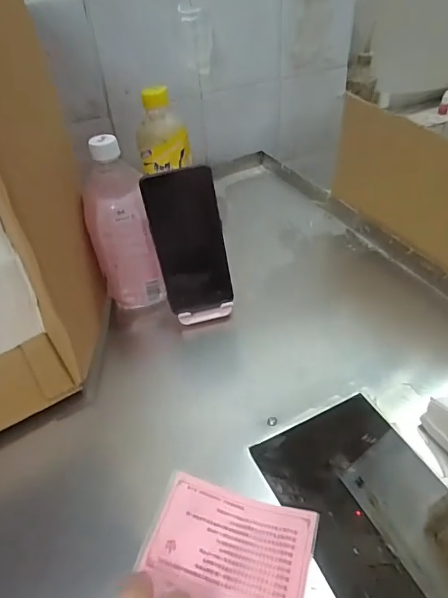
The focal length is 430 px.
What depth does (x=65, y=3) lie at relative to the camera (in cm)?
55.7

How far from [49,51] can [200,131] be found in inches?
10.07

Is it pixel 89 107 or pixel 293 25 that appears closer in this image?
pixel 89 107

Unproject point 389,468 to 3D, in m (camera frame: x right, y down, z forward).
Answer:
(0.188, 0.193, 0.484)

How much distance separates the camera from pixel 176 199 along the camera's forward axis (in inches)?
17.77

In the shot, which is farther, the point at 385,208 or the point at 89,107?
the point at 89,107

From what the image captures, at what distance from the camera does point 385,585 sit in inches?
15.12

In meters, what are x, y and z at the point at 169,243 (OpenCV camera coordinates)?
(-0.060, -0.061, 0.470)

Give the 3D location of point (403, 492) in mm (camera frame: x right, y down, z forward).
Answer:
(197, 212, 467)

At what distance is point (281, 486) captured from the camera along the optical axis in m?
0.40

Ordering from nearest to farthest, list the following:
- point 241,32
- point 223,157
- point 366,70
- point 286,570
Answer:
point 286,570 < point 241,32 < point 223,157 < point 366,70

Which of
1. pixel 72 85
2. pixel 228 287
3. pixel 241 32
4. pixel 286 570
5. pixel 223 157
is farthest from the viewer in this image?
pixel 223 157

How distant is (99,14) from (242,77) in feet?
0.80

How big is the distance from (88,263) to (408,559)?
0.47 metres

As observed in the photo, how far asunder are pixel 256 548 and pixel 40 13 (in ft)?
2.15

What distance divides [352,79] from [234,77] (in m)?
0.38

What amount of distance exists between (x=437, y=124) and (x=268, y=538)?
101.8cm

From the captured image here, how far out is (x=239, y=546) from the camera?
0.32 meters

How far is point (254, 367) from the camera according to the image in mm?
512

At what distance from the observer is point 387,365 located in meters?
0.48

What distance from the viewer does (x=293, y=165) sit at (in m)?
0.86

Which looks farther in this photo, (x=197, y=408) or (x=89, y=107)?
(x=89, y=107)

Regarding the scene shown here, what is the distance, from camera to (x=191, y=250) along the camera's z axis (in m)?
0.48
